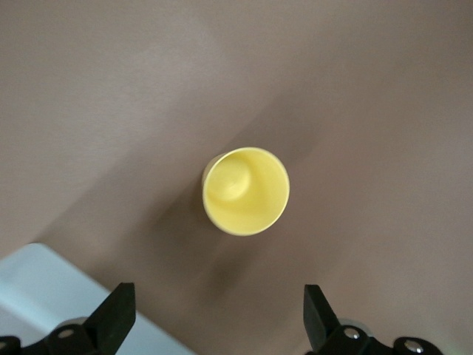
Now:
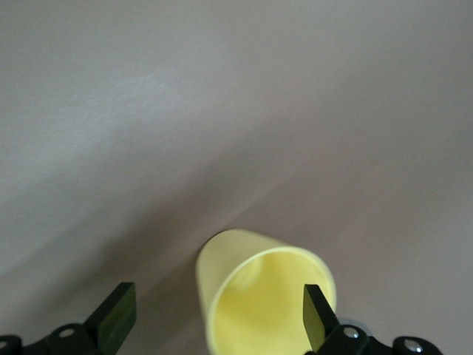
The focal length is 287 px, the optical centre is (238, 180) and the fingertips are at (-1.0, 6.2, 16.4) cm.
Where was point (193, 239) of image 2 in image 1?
[198, 164]
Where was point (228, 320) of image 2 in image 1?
[227, 214]
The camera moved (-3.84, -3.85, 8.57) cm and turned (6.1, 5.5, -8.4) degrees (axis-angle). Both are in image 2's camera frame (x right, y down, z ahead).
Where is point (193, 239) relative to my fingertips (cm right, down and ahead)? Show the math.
Match in image 1: (198, 164)
Lens distortion: small
Corrected for the turn = (198, 164) rotated by (-6.1, -5.5, 8.4) degrees = (170, 187)
Disparity in y = 187 - 239 = -52 px
Pixels from centre = 187 - 180 = 7 px
Depth = (focal length · move down - pixels from centre · move ahead) / disparity = (287 · (-3.85) - 7 · 8.57) / (-52) = (-1104.95 - 59.99) / (-52) = -1164.94 / (-52) = 22.4 cm
Right of the camera = (x - centre x) · depth / focal length = (193 - 238) · 22.4 / 287 = -3.5 cm
Down from the camera = (y - centre y) · depth / focal length = (239 - 180) · 22.4 / 287 = 4.6 cm
From the fingertips = (right, down, depth) - fingertips = (-3.5, 4.6, 22.4) - (-1.0, 6.2, 16.4) = (-2.5, -1.6, 6.0) cm
Would closing now pinch that exact spot? no
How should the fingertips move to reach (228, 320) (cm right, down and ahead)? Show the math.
Match in image 1: (227, 214)
Lens distortion: small
Corrected for the turn = (227, 214) rotated by (-6.1, -5.5, 8.4) degrees = (192, 242)
Disparity in y = 242 - 320 = -78 px
Pixels from centre = 242 - 180 = 62 px
Depth = (focal length · move down - pixels from centre · move ahead) / disparity = (287 · (-3.85) - 62 · 8.57) / (-78) = (-1104.95 - 531.34) / (-78) = -1636.29 / (-78) = 21.0 cm
Right of the camera = (x - centre x) · depth / focal length = (228 - 238) · 21.0 / 287 = -0.7 cm
Down from the camera = (y - centre y) · depth / focal length = (320 - 180) · 21.0 / 287 = 10.2 cm
From the fingertips = (right, down, depth) - fingertips = (-0.7, 10.2, 21.0) - (-1.0, 6.2, 16.4) = (0.3, 4.0, 4.6) cm
Would closing now pinch that exact spot? no
